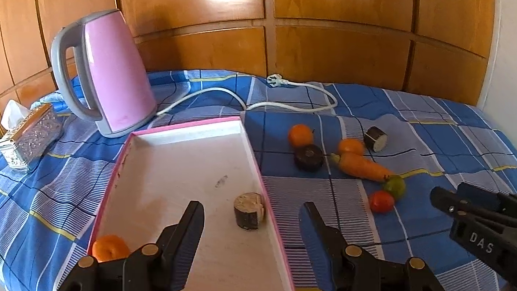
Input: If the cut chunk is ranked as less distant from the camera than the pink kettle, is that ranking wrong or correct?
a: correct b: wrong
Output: a
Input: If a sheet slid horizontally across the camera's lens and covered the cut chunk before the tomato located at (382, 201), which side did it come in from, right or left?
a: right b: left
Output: b
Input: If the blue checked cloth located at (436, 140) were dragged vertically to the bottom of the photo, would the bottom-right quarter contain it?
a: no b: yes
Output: b
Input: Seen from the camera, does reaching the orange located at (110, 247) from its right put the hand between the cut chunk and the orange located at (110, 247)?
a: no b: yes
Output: b
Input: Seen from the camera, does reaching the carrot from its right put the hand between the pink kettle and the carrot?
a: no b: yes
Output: a
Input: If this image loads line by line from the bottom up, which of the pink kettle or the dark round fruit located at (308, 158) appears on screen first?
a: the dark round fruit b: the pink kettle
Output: a
